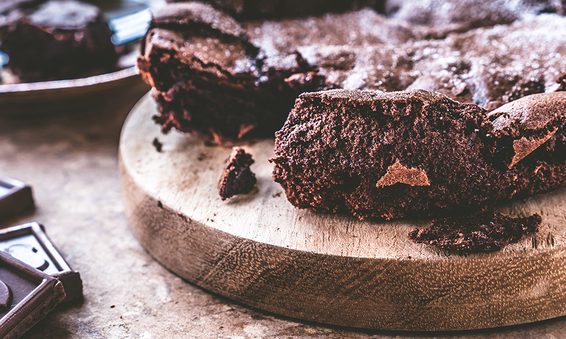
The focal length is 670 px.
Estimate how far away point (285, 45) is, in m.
0.267
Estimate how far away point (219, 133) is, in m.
0.267
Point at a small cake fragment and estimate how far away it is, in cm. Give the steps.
Location: (477, 232)
Edges: (408, 236), (539, 226)
Span in the image = sqrt((539 - 408)^2 + (236 - 226)^2) = 131 px
Actual span ≈ 4.0 cm
Depth = focal length * actual span / span in the image = 670 * 4.0 / 131 = 20.5 cm
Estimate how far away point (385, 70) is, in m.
0.245
